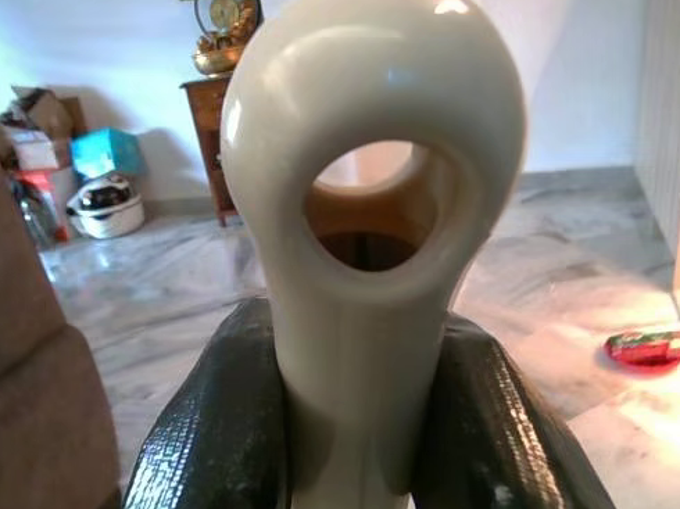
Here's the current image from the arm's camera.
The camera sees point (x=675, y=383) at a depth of 46.9 in.
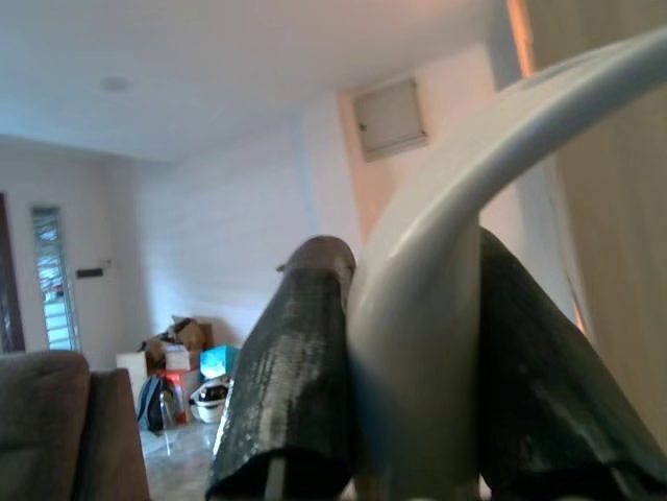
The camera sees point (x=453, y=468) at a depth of 2.5 in.
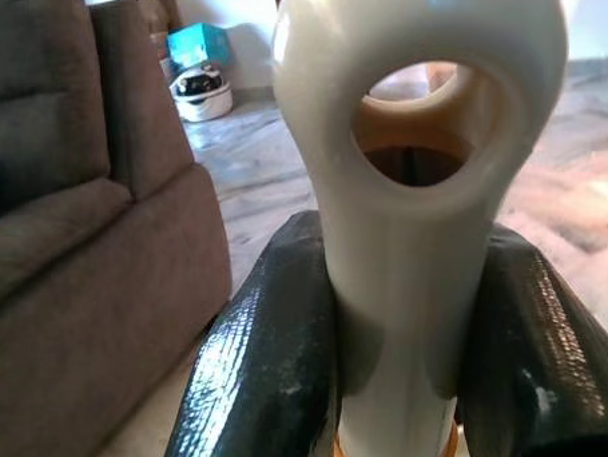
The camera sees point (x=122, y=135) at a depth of 39.8 in.
